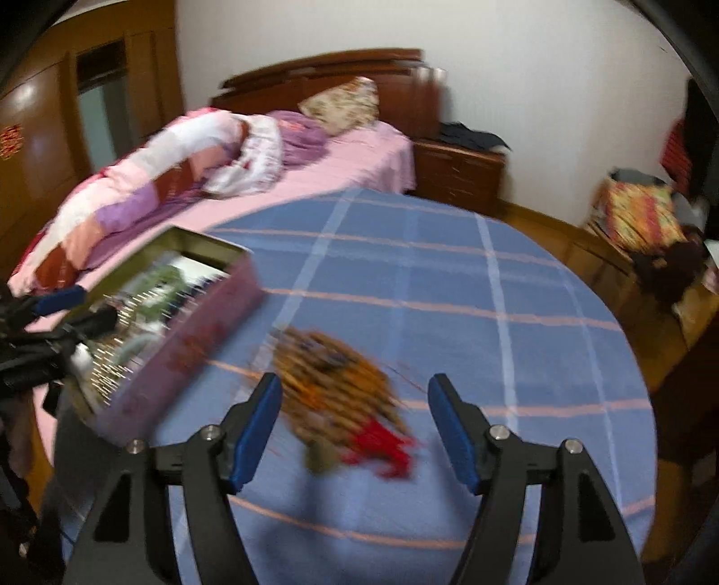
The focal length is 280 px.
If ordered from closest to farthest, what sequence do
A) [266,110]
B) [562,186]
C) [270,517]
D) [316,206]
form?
[270,517] < [316,206] < [562,186] < [266,110]

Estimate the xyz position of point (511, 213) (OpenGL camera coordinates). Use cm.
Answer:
(112.8, 66.3, -161.8)

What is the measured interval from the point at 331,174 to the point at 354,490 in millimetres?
989

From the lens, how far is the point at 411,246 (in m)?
0.285

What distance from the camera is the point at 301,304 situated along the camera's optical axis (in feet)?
0.780

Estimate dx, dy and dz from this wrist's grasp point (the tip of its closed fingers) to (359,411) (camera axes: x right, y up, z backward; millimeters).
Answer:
(4, -23, -23)

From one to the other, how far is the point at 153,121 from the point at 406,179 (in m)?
2.628

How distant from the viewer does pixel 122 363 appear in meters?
0.176

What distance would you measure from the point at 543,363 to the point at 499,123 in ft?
5.963

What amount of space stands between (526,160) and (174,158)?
1915 mm

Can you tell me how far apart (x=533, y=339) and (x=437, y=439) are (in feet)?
0.393

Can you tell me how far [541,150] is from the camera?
48.83 inches

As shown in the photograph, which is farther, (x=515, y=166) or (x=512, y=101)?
(x=515, y=166)

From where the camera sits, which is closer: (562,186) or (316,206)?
(316,206)

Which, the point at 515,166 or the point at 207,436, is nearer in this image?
the point at 207,436

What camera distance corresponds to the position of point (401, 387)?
17.9cm

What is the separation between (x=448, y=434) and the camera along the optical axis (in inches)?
3.33

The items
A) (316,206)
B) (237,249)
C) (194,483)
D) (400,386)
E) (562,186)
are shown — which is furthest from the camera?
(562,186)

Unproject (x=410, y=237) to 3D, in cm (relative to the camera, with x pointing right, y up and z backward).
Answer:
(6.7, 7.8, -29.6)

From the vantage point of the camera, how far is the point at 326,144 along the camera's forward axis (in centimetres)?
108.6

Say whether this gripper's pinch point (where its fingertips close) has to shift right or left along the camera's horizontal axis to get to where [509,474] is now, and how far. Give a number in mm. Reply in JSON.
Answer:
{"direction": "right", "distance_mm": 40}

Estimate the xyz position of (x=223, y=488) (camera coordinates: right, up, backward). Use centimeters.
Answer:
(-3.3, -4.7, -5.5)

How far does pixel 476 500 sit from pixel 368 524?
0.206 feet

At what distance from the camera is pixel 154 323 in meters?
0.217

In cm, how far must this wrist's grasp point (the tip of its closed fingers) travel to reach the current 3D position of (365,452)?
4.7

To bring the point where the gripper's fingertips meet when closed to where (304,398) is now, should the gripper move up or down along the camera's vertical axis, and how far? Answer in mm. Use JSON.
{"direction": "down", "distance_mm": 20}

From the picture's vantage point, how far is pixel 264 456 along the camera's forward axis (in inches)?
5.75
